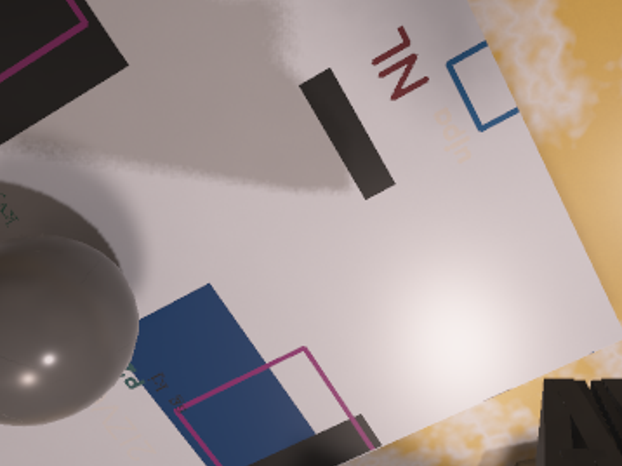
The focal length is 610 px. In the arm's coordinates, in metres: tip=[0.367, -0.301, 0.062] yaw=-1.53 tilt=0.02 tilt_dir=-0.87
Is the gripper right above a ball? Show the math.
Ball: pixel (30, 331)
Where the gripper would land: (499, 245)
Gap right in the image ~ -0.099 m
Gap up in the image ~ -0.002 m
Image right, in the arm's axes = (cos(yaw), sin(yaw)) = (cos(-1.53), sin(-1.53)) = (0.041, -0.999)
Image up, in the arm's axes = (-sin(yaw), cos(yaw)) = (0.999, 0.041)
Move = gap right * image right + gap up * image up = -0.099 * (0.041, -0.999) + (-0.002) * (0.999, 0.041) = (-0.006, 0.099) m
Target = tip + move = (0.367, -0.301) + (-0.006, 0.099) = (0.361, -0.202) m
Distance to move = sqrt((-0.006)**2 + 0.099**2) = 0.099 m
Lined up (within 0.02 m)? 0.099 >= 0.02, so no
